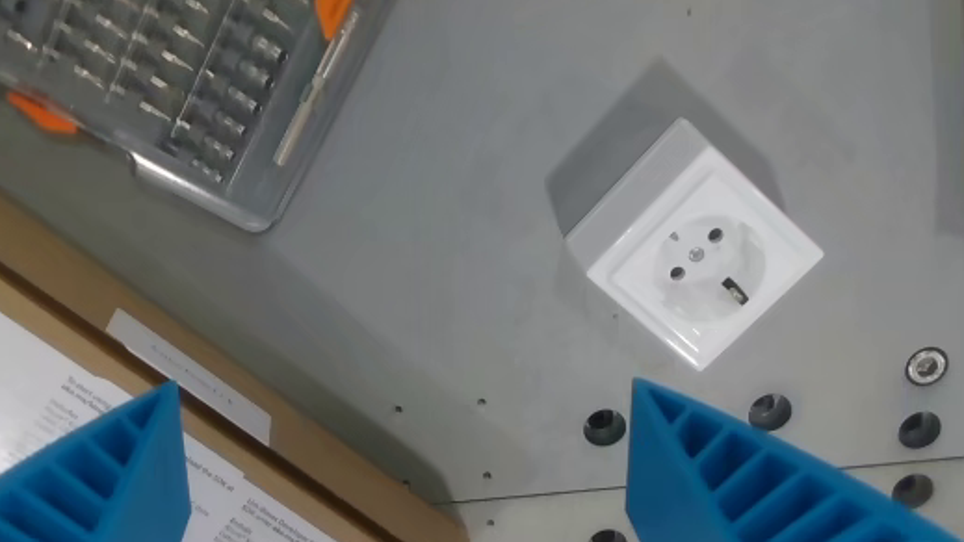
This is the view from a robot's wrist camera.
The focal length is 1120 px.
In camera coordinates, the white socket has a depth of 41.5 centimeters.
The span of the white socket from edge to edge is 7.2 centimeters.
